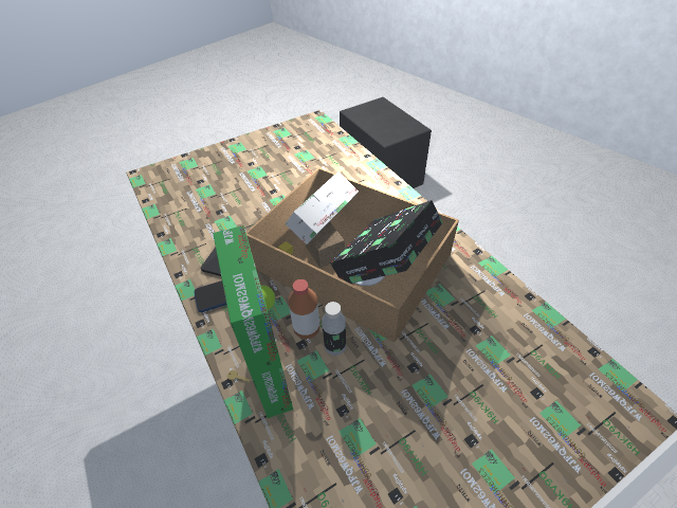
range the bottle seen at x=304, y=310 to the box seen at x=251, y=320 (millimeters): 273
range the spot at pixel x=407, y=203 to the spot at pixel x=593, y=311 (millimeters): 1242
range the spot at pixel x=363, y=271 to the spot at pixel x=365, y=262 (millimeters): 24
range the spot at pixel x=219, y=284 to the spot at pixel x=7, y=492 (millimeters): 1122
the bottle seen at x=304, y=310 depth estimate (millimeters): 834
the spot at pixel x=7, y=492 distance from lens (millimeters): 1371
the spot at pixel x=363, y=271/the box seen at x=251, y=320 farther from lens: spot at pixel x=363, y=271
